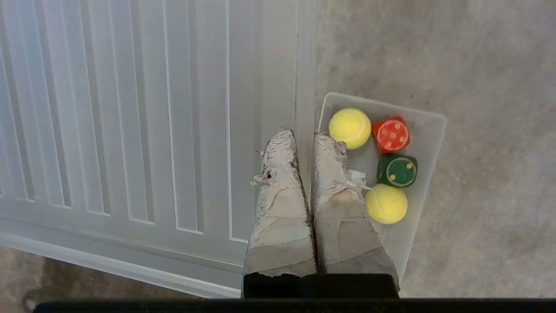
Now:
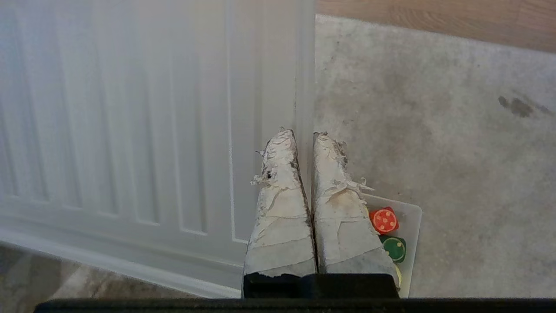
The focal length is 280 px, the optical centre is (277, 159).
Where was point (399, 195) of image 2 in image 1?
[413, 98]
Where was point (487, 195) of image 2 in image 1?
[531, 94]
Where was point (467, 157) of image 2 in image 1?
[515, 40]
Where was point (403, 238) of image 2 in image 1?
[414, 157]
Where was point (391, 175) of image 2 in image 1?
[403, 71]
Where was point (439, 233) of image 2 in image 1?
[459, 147]
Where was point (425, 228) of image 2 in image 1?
[441, 141]
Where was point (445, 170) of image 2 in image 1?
[480, 61]
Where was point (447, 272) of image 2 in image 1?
[461, 193]
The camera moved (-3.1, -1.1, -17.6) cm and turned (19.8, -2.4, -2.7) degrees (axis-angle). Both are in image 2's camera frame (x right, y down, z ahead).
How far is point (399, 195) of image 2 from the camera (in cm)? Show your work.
Match in image 1: (413, 98)
Lens distortion: small
Without the rotation = (413, 98) rotated by (-19.8, 2.4, 2.7) degrees = (427, 202)
Parallax in x = 427 - 399 = 28 px
Pixels from centre = 427 - 277 = 150 px
Depth = (focal length * move right - pixels from centre * move ahead) / parallax = (280 * (-3.1) - 150 * (-17.6)) / 28 = (-868 - (-2640)) / 28 = 1772 / 28 = 63.3 cm
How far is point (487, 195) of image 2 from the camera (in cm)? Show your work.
Match in image 1: (531, 94)
Lens distortion: too large to triangulate
Depth by eye ~ 61.6 cm
